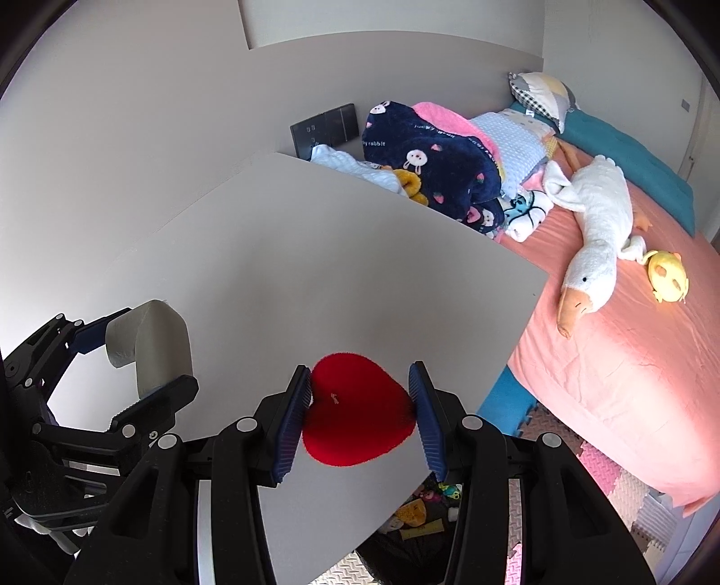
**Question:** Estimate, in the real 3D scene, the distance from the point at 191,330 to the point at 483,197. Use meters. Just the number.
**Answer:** 0.499

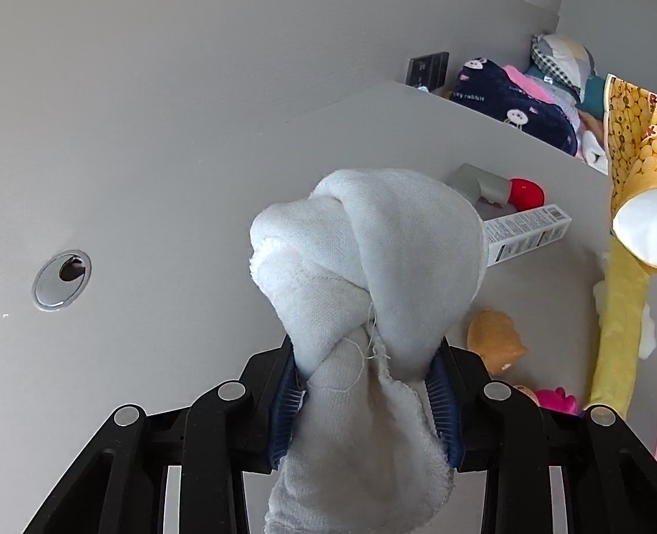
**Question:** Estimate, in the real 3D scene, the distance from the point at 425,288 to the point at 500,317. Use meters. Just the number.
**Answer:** 0.151

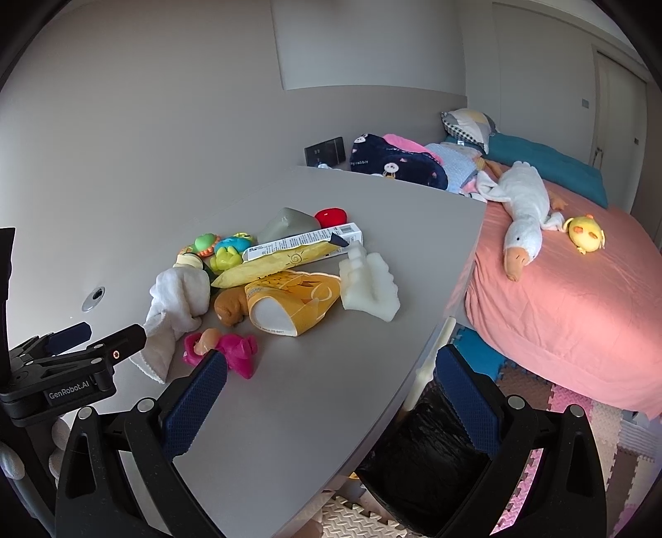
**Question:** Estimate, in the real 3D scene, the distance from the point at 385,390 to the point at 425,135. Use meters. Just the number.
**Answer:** 1.557

